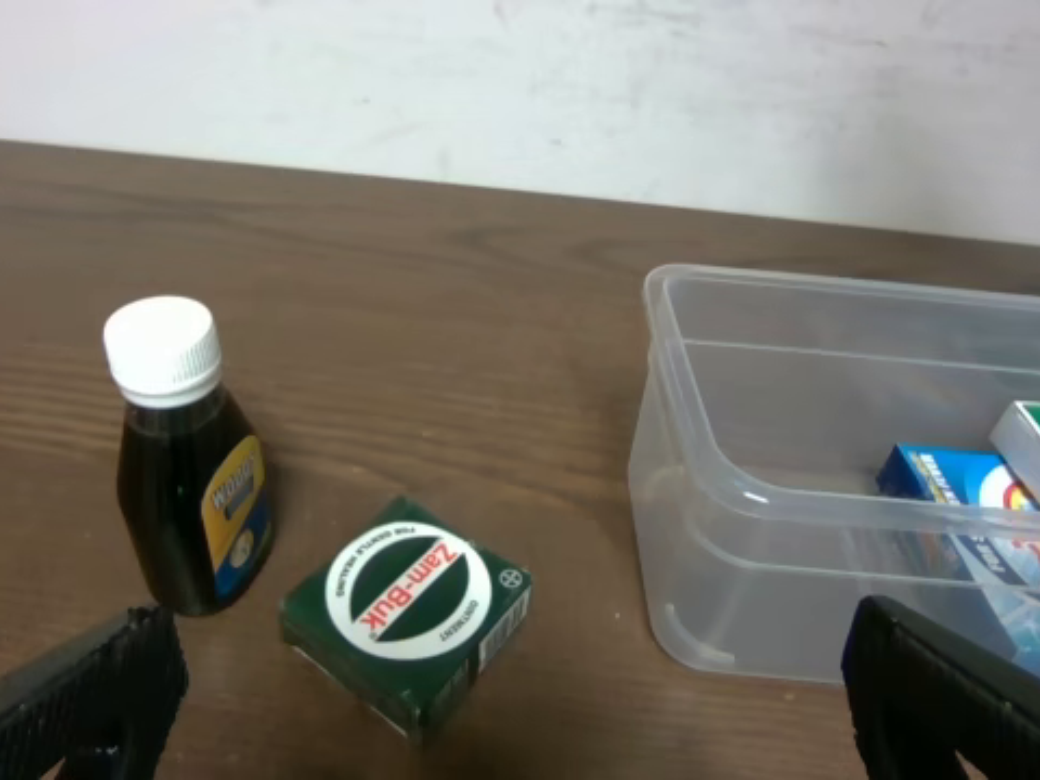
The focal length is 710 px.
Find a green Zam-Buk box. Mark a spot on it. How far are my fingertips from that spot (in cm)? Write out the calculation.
Where the fingertips would meet: at (490, 640), depth ≈ 9.5 cm
Green Zam-Buk box: at (401, 616), depth ≈ 23.0 cm
Ahead = object depth - fingertip depth = 23.0 - 9.5 = 13.5 cm
Right of the fingertips ≈ -3.0 cm
Down from the fingertips ≈ 4.0 cm
Distance = √(ahead² + right² + down²) = √(13.5² + (-3.0)² + 4.0²) = 14.4 cm
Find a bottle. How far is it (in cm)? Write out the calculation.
Position in the image: (191, 466)
Edge pixels: (118, 468), (258, 440)
Size in pixels = √((258 - 118)² + (468 - 440)²) = 143 px
Real size ≈ 4.4 cm
Distance from the camera = focal length · real size / size in pixels = 710 · 4.4 / 143 = 21.8 cm
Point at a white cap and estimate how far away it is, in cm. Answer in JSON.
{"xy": [157, 334], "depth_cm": 20.1}
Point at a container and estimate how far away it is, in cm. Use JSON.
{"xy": [817, 369], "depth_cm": 30.9}
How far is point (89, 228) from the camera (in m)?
0.476
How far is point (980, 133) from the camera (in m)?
0.534
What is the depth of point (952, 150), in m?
0.544
